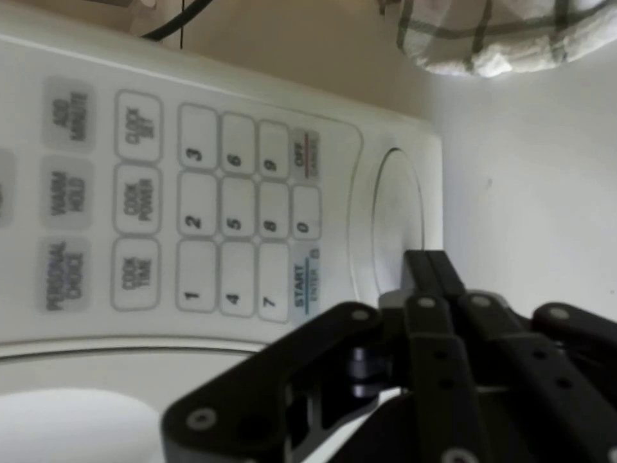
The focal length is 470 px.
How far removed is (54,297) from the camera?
0.113 metres

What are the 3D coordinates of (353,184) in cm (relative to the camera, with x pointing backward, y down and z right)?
(-16.8, -1.7, 1.6)

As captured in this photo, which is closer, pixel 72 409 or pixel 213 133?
pixel 72 409

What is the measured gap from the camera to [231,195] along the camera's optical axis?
0.140 m

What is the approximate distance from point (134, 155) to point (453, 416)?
9.8 centimetres

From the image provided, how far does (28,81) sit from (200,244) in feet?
0.182

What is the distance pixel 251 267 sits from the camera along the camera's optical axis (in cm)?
14.3

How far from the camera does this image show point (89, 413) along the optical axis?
0.379 feet

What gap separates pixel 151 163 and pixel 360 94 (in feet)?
0.574

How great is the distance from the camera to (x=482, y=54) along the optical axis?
0.640 ft

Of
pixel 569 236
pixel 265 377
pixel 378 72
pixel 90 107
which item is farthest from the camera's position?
pixel 378 72

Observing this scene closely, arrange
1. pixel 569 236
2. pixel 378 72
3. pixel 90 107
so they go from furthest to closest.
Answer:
pixel 378 72 → pixel 569 236 → pixel 90 107

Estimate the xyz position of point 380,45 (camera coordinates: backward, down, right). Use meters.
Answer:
(-0.261, -0.104, 0.040)

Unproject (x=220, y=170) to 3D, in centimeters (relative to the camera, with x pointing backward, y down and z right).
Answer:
(-13.9, -1.8, -2.6)

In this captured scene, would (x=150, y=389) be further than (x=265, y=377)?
Yes

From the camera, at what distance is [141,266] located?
12.4 cm

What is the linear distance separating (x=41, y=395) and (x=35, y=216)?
40 millimetres

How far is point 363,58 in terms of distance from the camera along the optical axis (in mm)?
274

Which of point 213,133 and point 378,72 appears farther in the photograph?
point 378,72

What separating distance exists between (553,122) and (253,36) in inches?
11.13

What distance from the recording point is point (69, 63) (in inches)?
4.63

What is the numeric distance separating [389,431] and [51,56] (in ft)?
0.369

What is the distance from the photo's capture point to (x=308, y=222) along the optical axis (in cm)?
15.6
